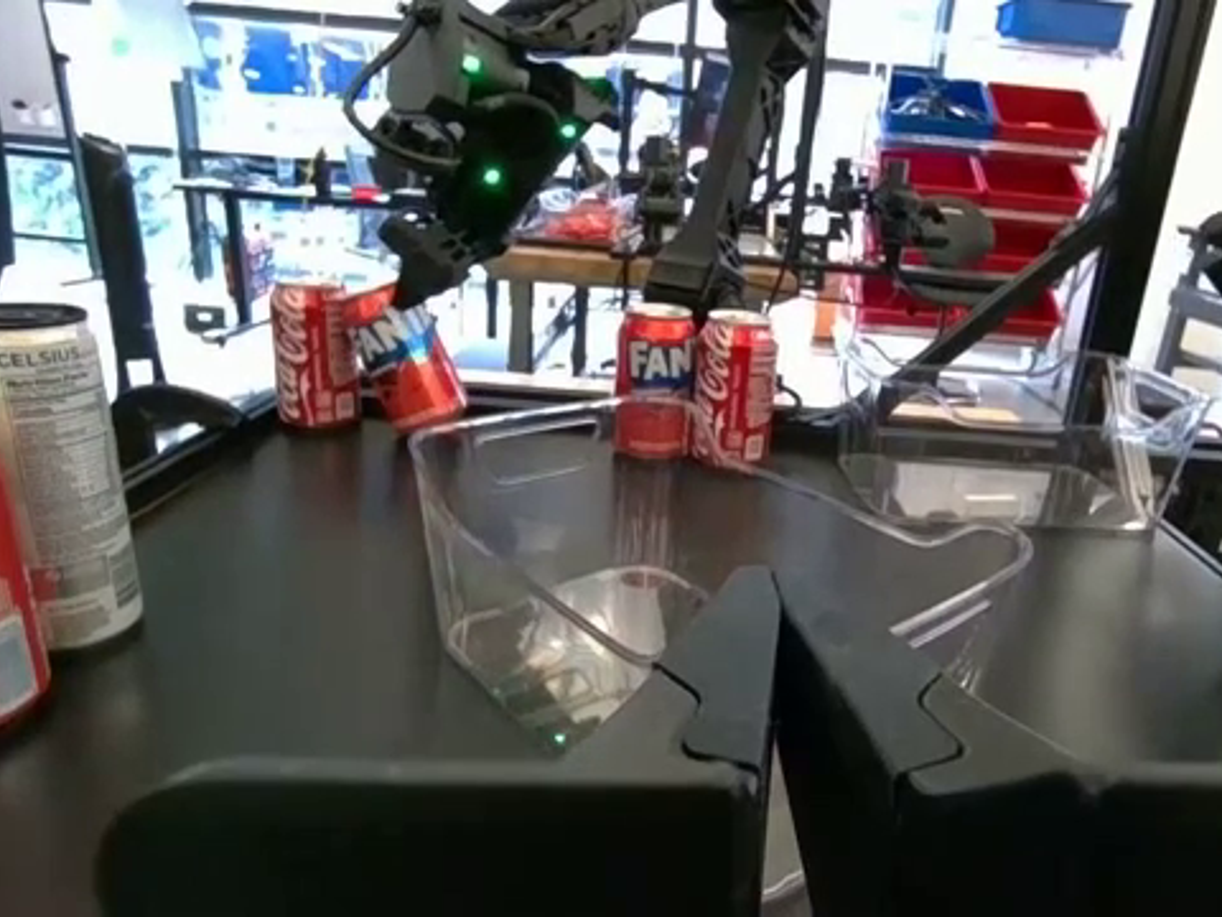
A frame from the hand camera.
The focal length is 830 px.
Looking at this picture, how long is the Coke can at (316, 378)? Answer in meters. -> My estimate is 0.124m.
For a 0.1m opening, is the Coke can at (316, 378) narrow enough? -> yes
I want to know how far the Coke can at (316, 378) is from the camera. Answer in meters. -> Somewhere near 0.692m.
